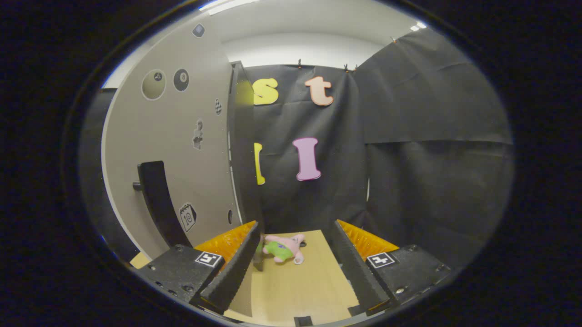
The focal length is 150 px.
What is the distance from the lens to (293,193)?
951mm

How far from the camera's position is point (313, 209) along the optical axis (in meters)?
0.967

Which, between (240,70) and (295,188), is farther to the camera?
(295,188)

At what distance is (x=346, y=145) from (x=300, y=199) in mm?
512

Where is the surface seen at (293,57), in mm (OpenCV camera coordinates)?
(-11, -1013, 867)

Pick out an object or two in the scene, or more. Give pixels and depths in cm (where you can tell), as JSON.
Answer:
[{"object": "cabinet door", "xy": [182, 136]}, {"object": "black handle", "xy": [156, 205]}, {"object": "patrick star plush", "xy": [284, 249], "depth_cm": 56.7}, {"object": "calendar sticker", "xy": [187, 216]}]

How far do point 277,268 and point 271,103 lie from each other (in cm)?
109.9

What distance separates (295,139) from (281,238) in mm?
677

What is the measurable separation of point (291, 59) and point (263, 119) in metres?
0.657

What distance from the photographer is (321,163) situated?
942mm

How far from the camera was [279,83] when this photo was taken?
882mm

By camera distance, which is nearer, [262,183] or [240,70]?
[240,70]

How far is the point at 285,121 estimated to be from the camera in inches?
35.84

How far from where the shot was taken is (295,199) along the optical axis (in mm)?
956

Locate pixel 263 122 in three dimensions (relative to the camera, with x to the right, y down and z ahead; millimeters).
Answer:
(-210, -320, 906)

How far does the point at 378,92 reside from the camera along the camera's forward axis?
702mm

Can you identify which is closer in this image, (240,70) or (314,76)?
(240,70)

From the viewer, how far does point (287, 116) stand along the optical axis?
906 millimetres
